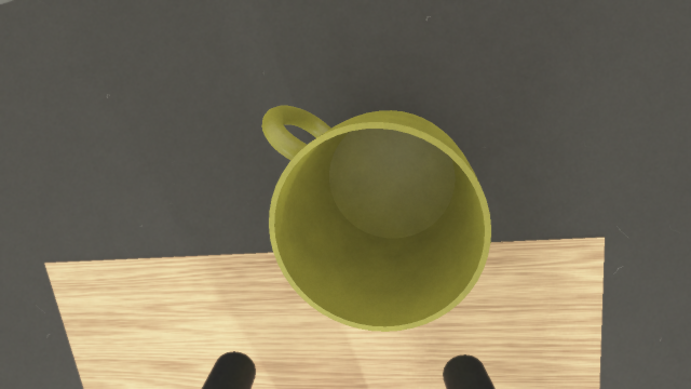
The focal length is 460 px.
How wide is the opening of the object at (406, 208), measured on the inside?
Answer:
9cm
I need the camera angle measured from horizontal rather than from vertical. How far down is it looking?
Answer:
71°
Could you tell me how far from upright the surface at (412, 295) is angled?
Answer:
1°
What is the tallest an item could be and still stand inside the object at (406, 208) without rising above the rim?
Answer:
9cm
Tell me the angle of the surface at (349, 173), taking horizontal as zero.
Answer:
0°
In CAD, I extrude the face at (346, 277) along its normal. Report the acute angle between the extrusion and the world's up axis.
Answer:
88°
